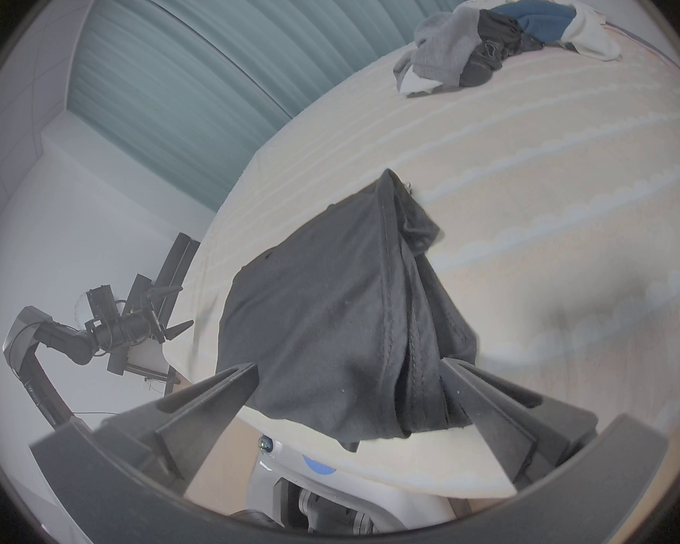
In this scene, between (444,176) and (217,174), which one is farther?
(217,174)

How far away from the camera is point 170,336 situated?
13.73 inches

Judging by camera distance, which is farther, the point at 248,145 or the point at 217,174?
the point at 217,174

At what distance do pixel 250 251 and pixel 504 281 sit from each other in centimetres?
39.4

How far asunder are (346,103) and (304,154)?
0.26 meters

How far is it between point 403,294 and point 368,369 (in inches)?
1.97

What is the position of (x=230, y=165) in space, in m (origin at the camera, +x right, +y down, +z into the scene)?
(-1.088, -1.040, 1.657)

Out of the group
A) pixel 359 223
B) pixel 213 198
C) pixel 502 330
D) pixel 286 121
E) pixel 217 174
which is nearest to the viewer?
pixel 502 330

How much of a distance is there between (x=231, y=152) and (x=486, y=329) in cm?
213.3

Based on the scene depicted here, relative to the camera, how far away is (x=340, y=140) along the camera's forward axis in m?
0.36

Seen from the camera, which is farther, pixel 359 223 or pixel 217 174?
pixel 217 174

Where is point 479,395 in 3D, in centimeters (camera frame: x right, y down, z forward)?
(5.0, 4.5, 5.5)

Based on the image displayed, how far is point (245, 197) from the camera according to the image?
659 mm

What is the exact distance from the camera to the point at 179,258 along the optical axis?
6.135 ft

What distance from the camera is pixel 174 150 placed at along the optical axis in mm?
1413

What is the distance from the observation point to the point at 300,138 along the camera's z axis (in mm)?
591

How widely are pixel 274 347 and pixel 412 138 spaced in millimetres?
292

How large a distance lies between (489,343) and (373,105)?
48.7 cm

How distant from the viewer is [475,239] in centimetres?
12.8

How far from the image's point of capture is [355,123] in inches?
14.15

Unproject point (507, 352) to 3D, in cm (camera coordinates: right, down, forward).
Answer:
(9.5, 4.6, 8.8)

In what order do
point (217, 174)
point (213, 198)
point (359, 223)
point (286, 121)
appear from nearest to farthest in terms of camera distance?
point (359, 223) < point (286, 121) < point (217, 174) < point (213, 198)

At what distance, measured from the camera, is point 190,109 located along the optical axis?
43.54 inches
